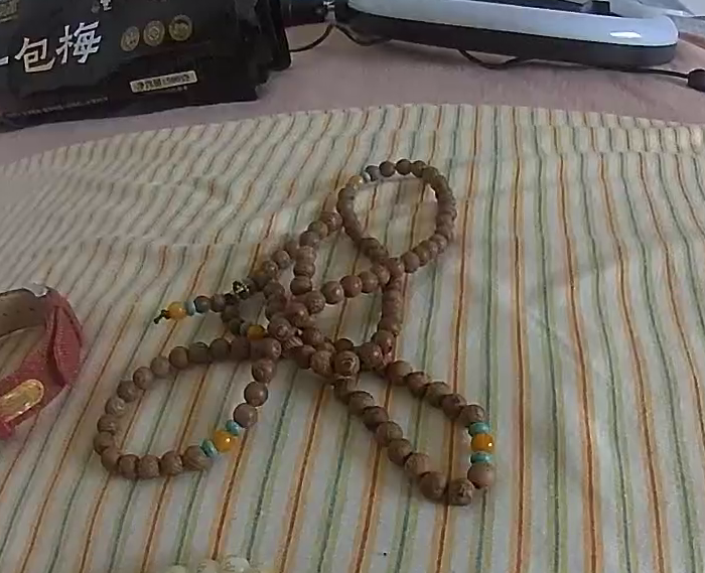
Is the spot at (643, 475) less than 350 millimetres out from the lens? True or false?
True.
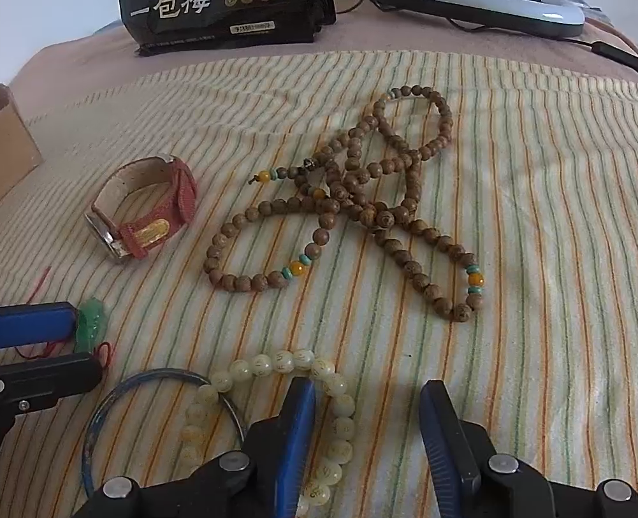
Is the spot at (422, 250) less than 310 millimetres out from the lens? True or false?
True.
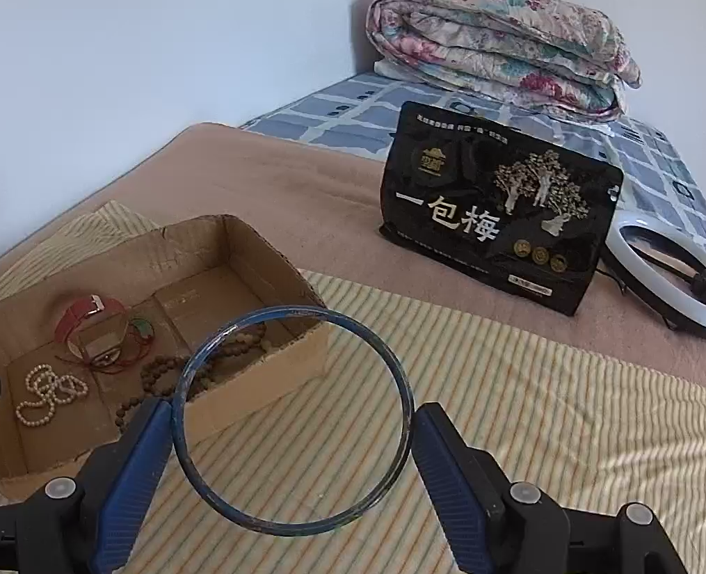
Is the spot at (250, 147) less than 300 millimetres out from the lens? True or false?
False.
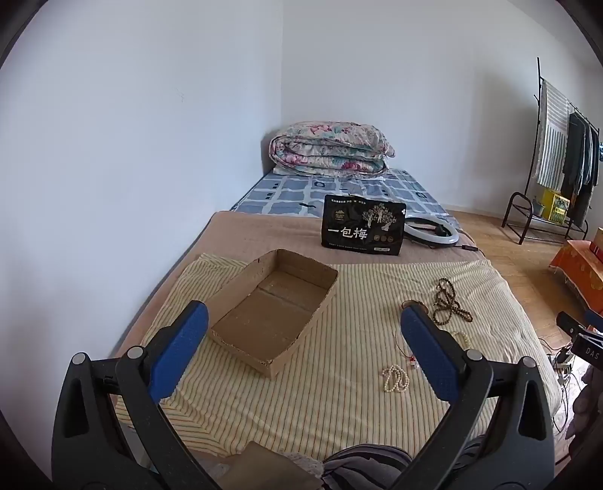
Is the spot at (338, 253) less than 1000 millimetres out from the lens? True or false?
True.
